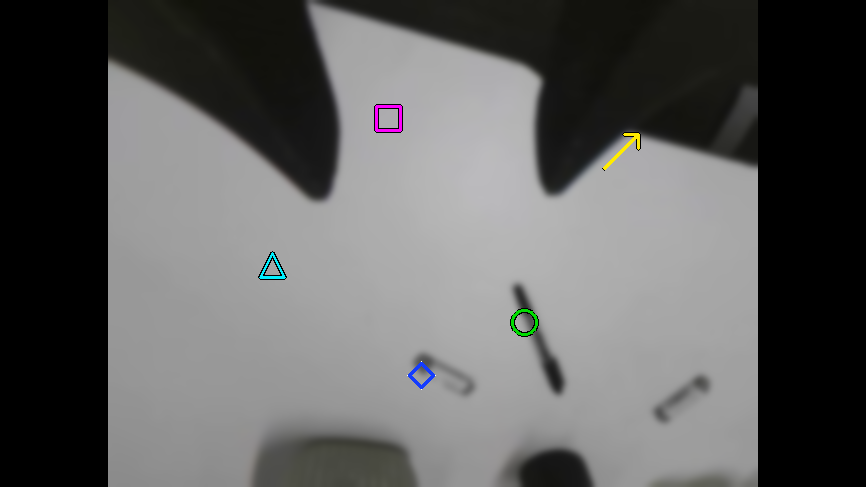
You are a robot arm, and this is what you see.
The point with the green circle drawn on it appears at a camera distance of 450 mm.
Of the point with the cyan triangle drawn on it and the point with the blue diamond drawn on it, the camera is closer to the point with the cyan triangle drawn on it.
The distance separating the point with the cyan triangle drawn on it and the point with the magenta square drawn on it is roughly 151 mm.
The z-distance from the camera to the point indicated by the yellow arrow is 366 mm.
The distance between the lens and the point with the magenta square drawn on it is 345 mm.
